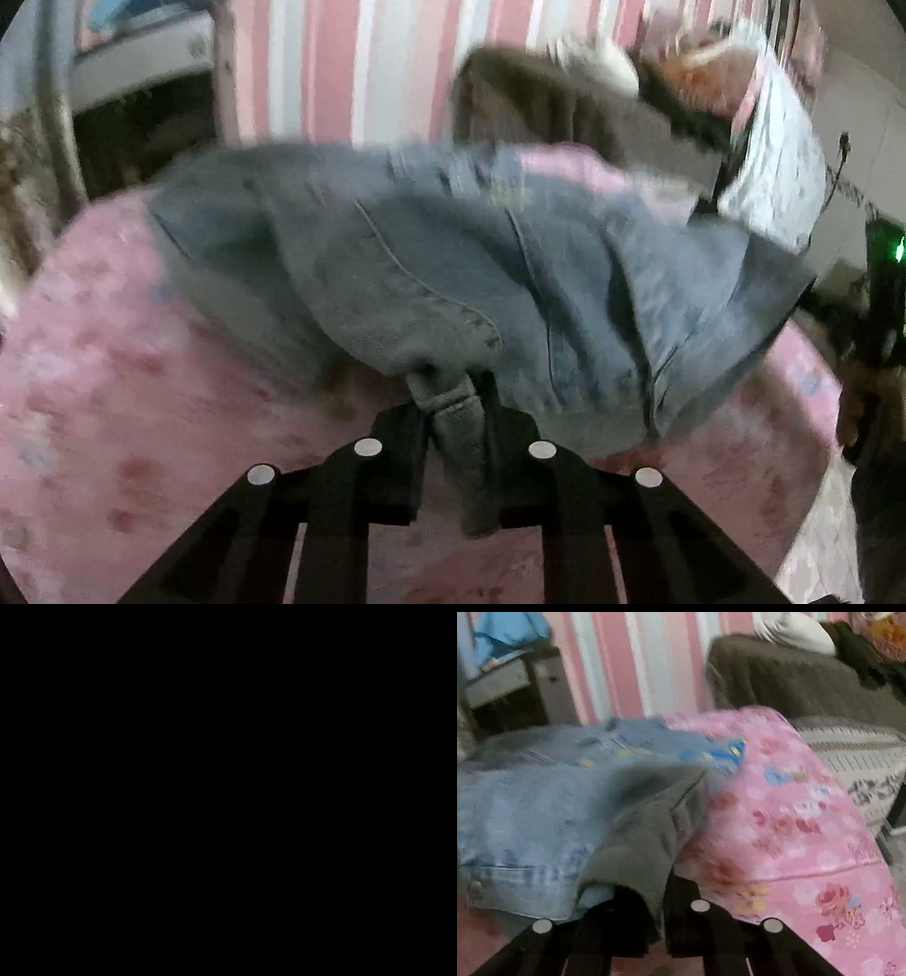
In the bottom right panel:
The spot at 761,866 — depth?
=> Maybe 7.7 inches.
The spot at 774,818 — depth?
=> Maybe 9.5 inches.
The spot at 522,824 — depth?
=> Maybe 6.4 inches.
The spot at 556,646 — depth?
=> Maybe 31.6 inches.
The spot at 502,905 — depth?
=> Maybe 5.9 inches.
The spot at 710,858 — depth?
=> Maybe 8.2 inches.
